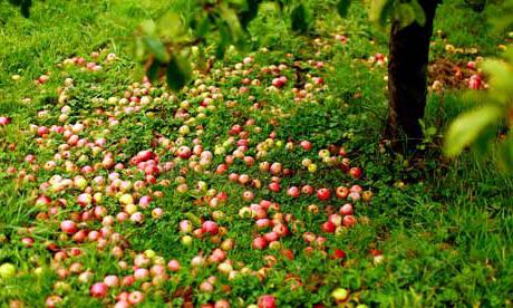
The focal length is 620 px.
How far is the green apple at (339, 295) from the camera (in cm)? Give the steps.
Edges: (331, 294), (348, 294)
Physical size ≈ 7.2 cm
Size in the image = 348 − 331 = 17 px
Distance = focal length × physical size / size in the image = 620 × 7.2 / 17 = 262.6 cm
